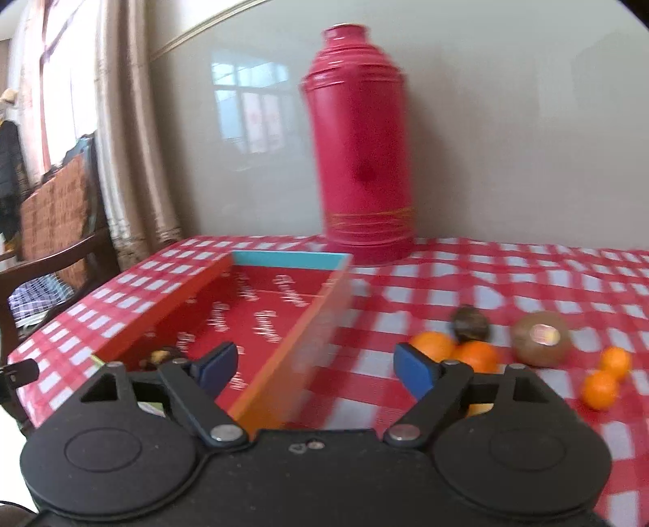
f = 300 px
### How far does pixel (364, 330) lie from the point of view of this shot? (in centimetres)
Around 29.8 cm.

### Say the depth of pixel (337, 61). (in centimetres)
Around 32.0 cm.

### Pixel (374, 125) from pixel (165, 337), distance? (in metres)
Around 0.351 m.

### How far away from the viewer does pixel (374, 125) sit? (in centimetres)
Around 34.5 cm.

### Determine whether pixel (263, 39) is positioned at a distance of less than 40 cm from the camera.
Nope.

